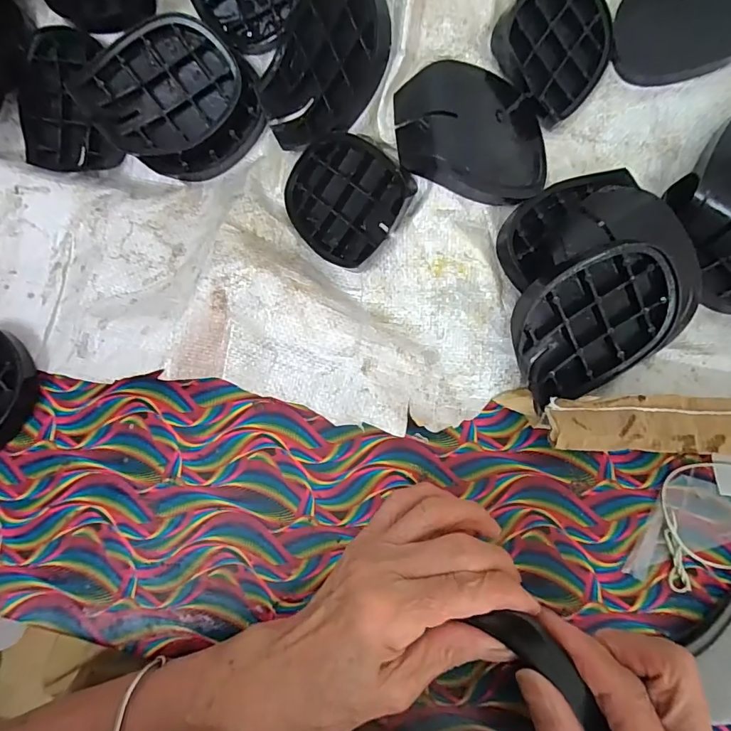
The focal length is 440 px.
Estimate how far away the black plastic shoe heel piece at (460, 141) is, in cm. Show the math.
Endpoints: (394, 132), (542, 132)
Actual size ≈ 10.7 cm
Size in the image = 542 - 394 = 148 px
Depth = focal length × actual size / size in the image = 440 × 10.7 / 148 = 31.8 cm
